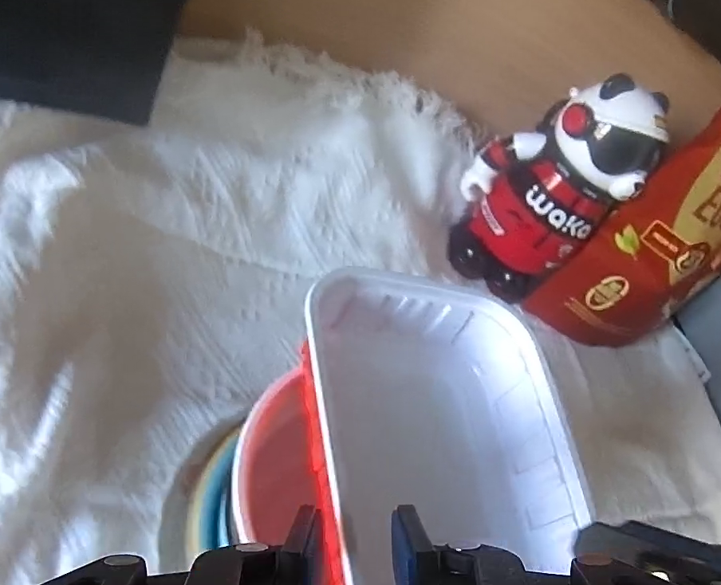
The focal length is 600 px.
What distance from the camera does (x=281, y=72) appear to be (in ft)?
1.479

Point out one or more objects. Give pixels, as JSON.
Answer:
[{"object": "white rectangular tray", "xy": [434, 425]}, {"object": "red bowl", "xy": [275, 455]}]

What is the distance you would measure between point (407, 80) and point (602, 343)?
33.8 cm

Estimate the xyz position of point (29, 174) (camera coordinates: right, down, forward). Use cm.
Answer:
(-20.4, -7.9, 32.6)

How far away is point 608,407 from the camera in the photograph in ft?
1.805

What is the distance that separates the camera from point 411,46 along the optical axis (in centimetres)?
48.9

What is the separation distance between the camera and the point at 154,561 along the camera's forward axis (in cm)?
27.9

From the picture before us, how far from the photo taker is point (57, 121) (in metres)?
0.342

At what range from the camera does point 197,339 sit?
1.257ft

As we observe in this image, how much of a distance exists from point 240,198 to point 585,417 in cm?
36.4

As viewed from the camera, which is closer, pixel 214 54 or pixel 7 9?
pixel 7 9

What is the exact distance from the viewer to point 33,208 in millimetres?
317

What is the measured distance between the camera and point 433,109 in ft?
1.666

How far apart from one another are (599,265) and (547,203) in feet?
0.303

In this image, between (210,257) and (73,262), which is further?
(210,257)

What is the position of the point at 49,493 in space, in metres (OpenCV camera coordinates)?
(-0.162, 0.099, 0.265)

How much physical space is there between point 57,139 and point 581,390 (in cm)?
49.6

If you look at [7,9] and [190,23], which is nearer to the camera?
[7,9]
